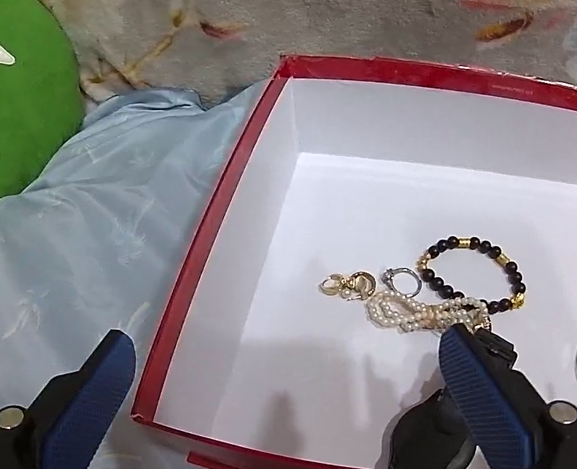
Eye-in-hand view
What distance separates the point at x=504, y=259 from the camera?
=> about 9.6 inches
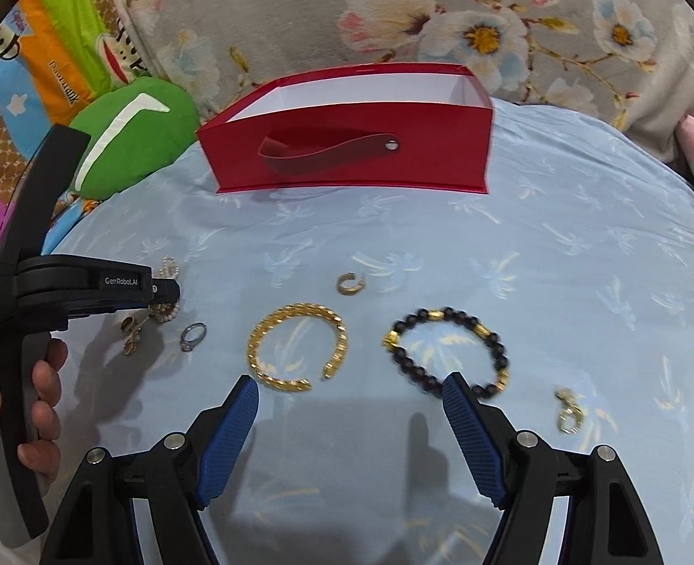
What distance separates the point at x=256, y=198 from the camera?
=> about 12.6 inches
